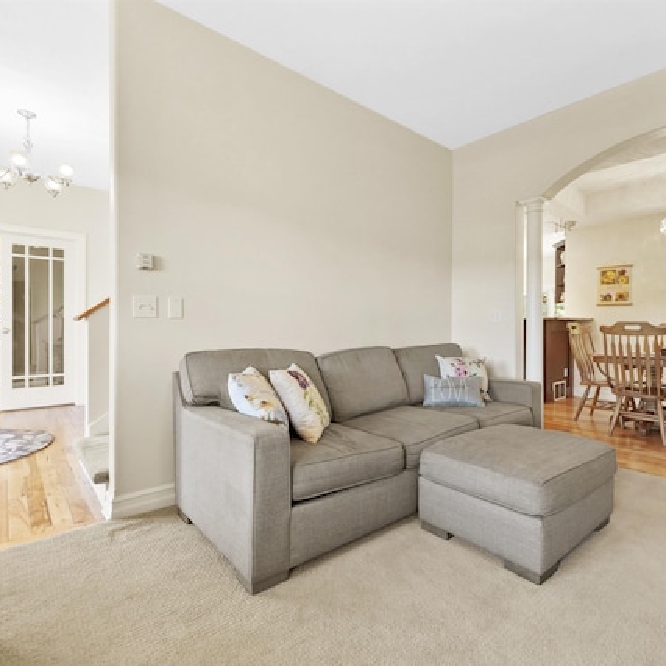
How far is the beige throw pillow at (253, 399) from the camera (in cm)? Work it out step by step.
Edge pixels: (249, 366), (284, 426)
True size ≈ 32.4 cm
Apparent size = √((284 - 249)² + (426 - 366)²) = 69 px
Focal length ≈ 410 px
Distance = focal length · true size / apparent size = 410 · 32.4 / 69 = 192.5 cm
